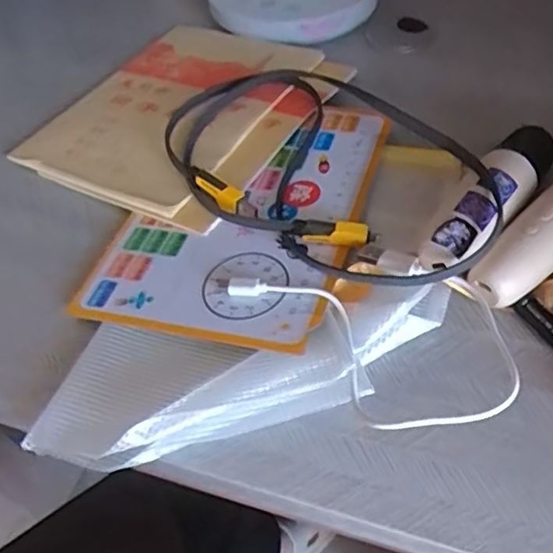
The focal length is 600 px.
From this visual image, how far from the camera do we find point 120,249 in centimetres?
36.1

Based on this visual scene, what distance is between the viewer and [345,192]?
36.4 centimetres

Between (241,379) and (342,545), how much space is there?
74.4cm

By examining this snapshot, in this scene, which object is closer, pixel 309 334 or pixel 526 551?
pixel 526 551

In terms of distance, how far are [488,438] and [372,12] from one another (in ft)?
1.267

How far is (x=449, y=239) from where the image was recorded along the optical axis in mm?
293

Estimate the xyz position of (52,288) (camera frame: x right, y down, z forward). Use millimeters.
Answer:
(-128, 7, 356)

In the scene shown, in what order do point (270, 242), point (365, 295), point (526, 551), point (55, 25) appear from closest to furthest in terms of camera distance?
point (526, 551)
point (365, 295)
point (270, 242)
point (55, 25)

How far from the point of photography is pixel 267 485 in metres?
0.271

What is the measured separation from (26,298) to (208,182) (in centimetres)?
12.4

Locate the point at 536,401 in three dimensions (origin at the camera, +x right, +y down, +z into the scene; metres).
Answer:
(0.125, 0.060, 0.278)

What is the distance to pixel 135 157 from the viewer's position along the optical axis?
0.406m

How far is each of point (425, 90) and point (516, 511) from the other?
334 millimetres

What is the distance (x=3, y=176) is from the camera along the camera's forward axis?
1.398ft

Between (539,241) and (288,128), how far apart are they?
0.598 ft

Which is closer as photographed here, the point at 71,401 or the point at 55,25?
the point at 71,401

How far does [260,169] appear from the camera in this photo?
0.384 metres

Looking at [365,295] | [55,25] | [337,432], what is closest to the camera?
[337,432]

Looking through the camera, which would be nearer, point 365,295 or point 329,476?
point 329,476

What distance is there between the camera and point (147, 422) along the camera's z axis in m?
0.270

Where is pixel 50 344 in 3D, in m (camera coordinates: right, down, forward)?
(-0.119, 0.036, 0.328)

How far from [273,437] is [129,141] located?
239 mm

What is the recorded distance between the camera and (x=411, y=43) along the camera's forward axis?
1.627 ft
